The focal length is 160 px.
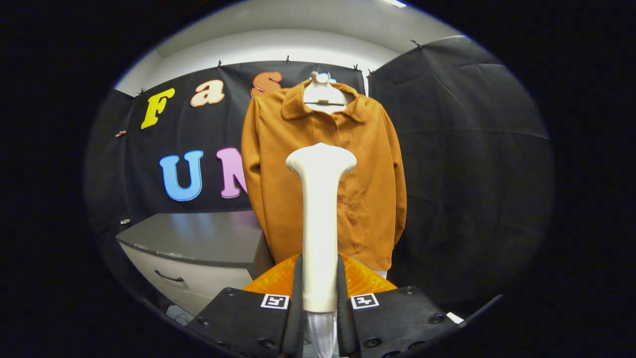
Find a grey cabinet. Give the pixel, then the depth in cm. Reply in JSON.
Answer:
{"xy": [198, 248], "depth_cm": 24.2}

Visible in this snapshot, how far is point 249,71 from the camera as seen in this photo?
0.729m

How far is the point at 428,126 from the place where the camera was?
0.647 m

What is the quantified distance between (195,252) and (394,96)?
4.167 feet

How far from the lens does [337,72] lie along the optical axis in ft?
3.205

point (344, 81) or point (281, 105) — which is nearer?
point (281, 105)

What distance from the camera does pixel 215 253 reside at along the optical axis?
0.774ft

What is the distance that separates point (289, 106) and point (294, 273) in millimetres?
410

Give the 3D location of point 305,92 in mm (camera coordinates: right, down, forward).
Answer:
(-45, -308, 395)

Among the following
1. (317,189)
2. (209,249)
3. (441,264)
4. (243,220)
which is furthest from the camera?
(441,264)

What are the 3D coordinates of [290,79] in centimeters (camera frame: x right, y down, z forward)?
(-20.4, -81.1, 85.4)

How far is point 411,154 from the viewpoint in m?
0.798

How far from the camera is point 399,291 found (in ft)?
0.205

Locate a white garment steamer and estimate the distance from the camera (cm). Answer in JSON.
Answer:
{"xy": [320, 214], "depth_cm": 13.9}

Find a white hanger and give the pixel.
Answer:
[322,95]

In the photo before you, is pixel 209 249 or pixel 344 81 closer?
pixel 209 249

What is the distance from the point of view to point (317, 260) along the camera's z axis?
11.5 centimetres

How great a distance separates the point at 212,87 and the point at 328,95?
856 mm

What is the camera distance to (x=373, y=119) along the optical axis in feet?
1.425

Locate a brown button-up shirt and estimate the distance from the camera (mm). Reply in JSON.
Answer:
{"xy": [372, 164], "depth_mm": 443}

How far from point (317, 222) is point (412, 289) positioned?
97mm
